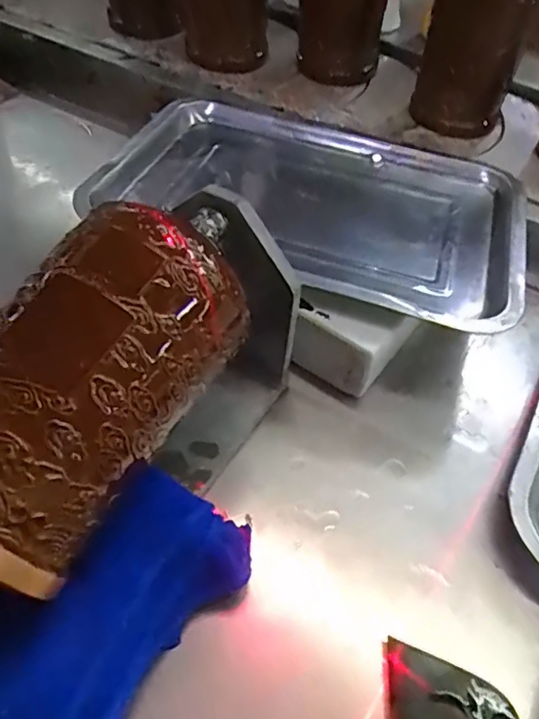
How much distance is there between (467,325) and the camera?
0.326 metres

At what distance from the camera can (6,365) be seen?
20.6 centimetres

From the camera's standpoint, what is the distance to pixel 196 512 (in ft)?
0.867

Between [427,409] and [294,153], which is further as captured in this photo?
[294,153]

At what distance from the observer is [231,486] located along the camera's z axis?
0.319m

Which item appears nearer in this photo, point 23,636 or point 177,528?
point 23,636

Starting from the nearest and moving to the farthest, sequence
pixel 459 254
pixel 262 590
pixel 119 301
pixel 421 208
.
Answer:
pixel 119 301
pixel 262 590
pixel 459 254
pixel 421 208

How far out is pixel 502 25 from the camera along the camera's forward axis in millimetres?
444

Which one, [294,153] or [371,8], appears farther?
[371,8]

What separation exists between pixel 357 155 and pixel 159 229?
27.5cm

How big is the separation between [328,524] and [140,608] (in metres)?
0.114

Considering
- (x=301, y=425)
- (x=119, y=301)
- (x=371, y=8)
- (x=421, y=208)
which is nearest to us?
(x=119, y=301)

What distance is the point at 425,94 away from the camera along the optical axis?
1.719 ft

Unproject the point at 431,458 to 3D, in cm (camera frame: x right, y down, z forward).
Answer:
(10.0, 6.1, 34.2)

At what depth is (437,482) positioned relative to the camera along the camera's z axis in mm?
330

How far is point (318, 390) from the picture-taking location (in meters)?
0.363

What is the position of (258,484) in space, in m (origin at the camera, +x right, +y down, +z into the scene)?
(-0.006, 0.071, 0.321)

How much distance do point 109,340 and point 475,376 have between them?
0.876ft

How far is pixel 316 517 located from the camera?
314 millimetres

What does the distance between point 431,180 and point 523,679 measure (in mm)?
346

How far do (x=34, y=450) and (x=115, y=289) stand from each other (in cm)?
6.5

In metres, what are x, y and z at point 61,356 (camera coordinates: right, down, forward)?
(-0.076, -0.001, 0.208)

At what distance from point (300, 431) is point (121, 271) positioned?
0.553 feet
